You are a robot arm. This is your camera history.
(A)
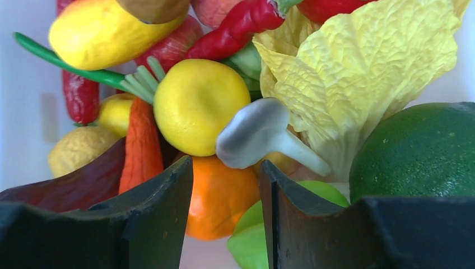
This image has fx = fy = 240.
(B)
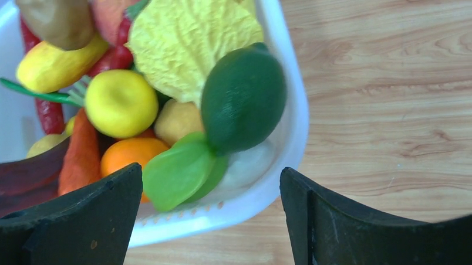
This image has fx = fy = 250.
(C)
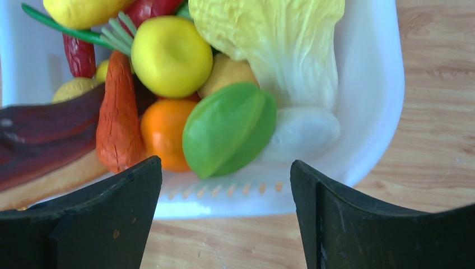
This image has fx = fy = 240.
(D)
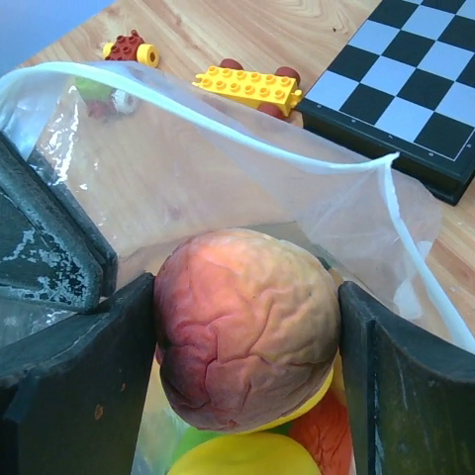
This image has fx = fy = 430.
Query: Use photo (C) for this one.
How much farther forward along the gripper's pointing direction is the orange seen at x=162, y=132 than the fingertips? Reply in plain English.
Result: 63 mm or so.
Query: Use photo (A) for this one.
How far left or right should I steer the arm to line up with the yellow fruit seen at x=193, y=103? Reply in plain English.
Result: Looks like 22 mm to the left.
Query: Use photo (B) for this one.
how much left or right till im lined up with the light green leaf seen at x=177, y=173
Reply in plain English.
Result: My estimate is 30 mm to the left.
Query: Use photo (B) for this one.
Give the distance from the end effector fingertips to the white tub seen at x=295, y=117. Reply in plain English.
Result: 86 mm from the fingertips.
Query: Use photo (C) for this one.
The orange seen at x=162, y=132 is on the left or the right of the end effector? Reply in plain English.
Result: Left, no doubt.
